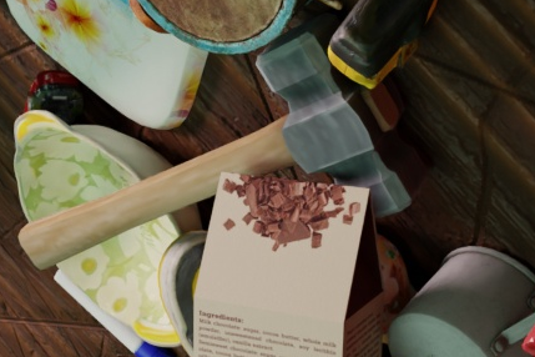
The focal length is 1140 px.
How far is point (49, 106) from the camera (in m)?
0.89
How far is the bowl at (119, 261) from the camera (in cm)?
89.8
